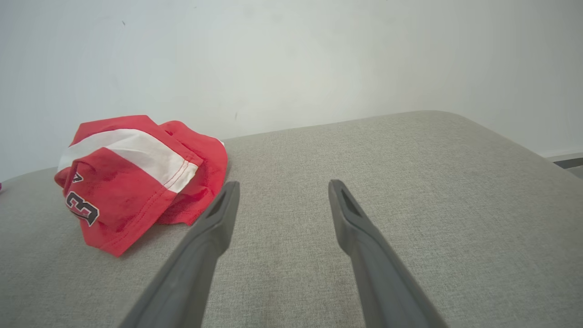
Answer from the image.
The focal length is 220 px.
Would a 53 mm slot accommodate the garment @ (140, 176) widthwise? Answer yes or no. No.
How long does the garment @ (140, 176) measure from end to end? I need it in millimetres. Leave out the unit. 178
